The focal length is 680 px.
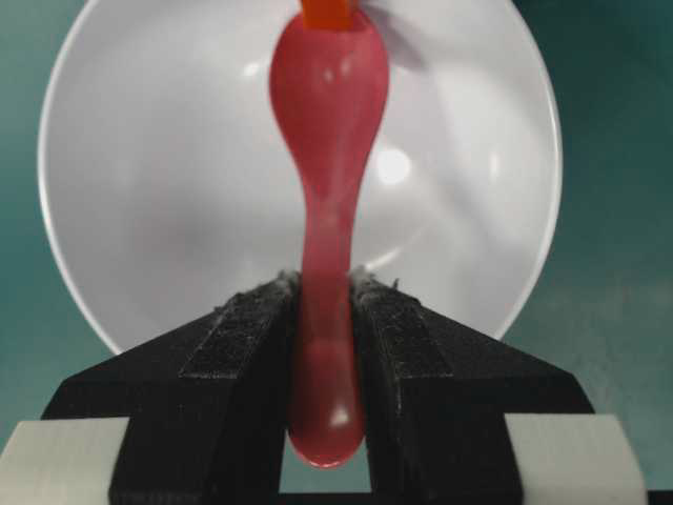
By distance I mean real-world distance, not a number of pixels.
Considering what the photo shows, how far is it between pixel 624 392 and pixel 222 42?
206 mm

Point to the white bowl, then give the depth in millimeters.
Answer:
[158, 209], 251 millimeters

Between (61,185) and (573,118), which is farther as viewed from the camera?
(573,118)

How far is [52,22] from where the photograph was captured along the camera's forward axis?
10.88 inches

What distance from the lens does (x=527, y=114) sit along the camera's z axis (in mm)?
199

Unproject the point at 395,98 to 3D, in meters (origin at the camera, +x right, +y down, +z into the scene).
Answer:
(0.023, -0.060, 0.249)

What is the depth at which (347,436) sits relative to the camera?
14.6cm

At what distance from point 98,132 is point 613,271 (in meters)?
0.194

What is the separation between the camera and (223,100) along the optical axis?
254 millimetres

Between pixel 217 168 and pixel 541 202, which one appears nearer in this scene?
pixel 541 202

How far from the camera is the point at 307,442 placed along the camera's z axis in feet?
0.482

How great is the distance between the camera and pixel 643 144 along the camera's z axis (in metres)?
0.249

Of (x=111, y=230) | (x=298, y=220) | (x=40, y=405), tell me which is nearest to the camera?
(x=111, y=230)

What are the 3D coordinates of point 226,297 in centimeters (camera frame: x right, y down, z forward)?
(-4.0, 1.3, 25.9)

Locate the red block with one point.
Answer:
[326,12]

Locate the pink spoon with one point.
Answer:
(328,158)

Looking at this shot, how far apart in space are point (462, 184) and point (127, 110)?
11.6 cm

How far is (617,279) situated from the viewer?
0.864ft

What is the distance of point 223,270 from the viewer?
10.30 inches

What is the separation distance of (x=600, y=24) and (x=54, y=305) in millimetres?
256
